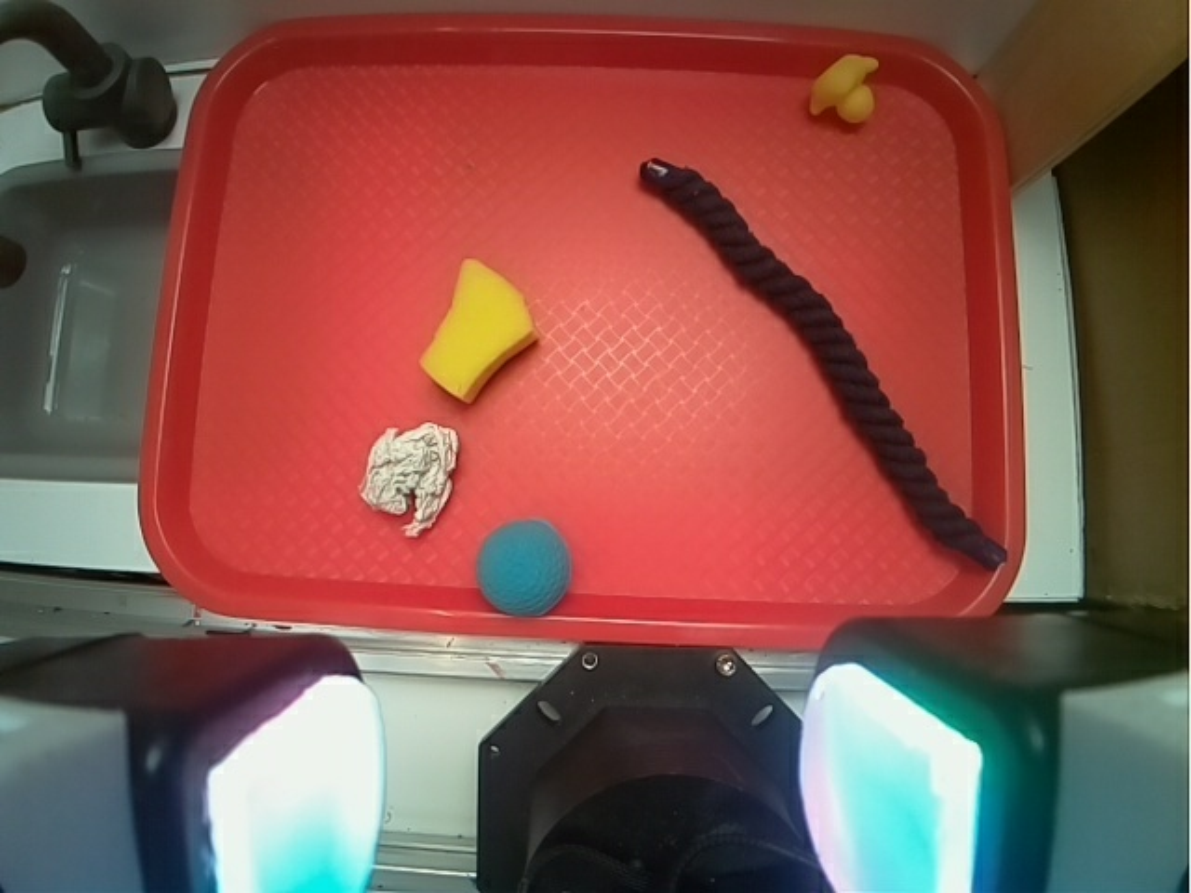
> Suppose two grippers wait at opposite side edges of the image. Which one, right or left, has the longer reach to the red tray at column 298, row 224?
right
> Suppose a half-photo thumbnail must exclude the crumpled white paper wad. Which half, right or left, should it show?
right
> Cropping in from just one edge, from which edge, top or bottom, would the light blue ball survive longer than the yellow sponge?
top
